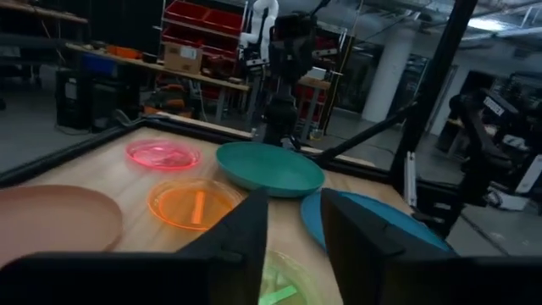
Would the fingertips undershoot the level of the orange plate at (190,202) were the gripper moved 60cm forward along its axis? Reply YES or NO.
NO.
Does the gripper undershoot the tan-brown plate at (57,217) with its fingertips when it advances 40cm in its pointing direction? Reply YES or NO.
NO.
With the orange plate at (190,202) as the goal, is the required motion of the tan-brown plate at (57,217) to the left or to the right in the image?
right
